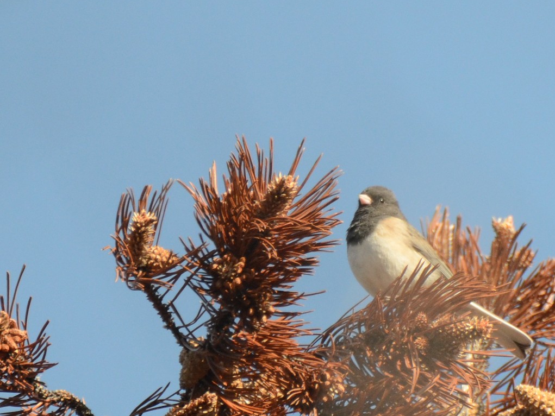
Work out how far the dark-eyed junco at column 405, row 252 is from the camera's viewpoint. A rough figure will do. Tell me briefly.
The dark-eyed junco at column 405, row 252 appears at a camera distance of 61 centimetres.
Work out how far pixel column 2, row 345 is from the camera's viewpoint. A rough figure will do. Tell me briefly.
Pixel column 2, row 345 appears at a camera distance of 35 centimetres.
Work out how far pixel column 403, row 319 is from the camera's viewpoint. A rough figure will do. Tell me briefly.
Pixel column 403, row 319 appears at a camera distance of 37 centimetres.
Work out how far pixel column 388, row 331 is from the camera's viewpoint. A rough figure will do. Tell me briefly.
Pixel column 388, row 331 appears at a camera distance of 37 centimetres.
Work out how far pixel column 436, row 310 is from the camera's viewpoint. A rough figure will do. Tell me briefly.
Pixel column 436, row 310 appears at a camera distance of 37 centimetres.
